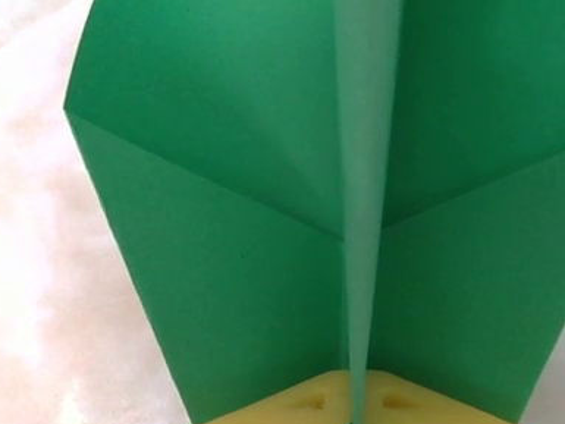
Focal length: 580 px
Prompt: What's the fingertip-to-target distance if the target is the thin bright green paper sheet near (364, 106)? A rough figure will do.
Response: 48 millimeters

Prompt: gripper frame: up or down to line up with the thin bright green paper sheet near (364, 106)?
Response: up

